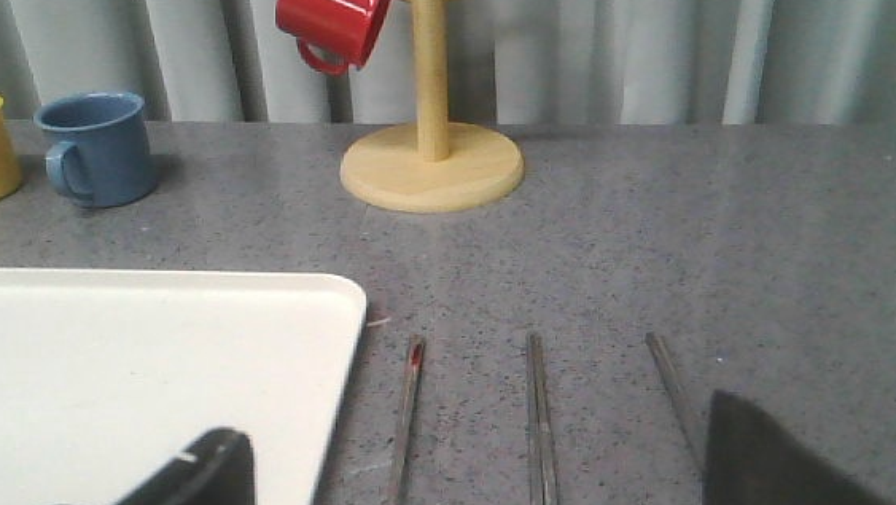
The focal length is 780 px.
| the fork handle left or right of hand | left |
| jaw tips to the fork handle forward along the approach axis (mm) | 304 |
